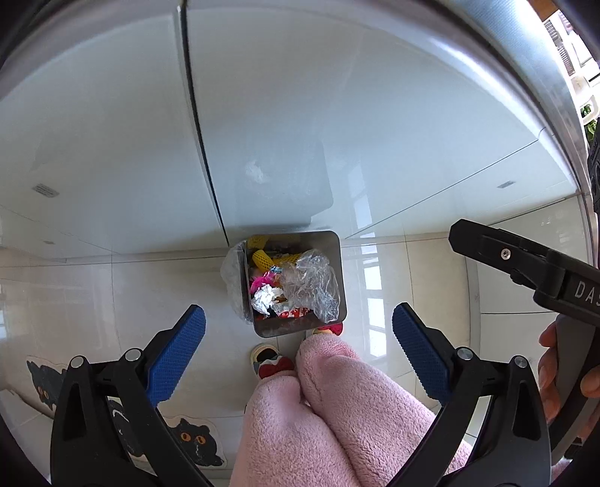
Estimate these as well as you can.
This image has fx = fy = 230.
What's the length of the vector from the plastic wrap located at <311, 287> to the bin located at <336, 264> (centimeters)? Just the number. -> 6.9
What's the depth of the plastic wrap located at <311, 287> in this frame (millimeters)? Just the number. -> 466
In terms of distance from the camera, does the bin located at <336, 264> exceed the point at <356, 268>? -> No.
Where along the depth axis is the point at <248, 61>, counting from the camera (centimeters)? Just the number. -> 9.3
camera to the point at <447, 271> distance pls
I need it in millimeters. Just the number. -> 946
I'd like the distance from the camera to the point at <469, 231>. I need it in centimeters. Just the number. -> 9.3
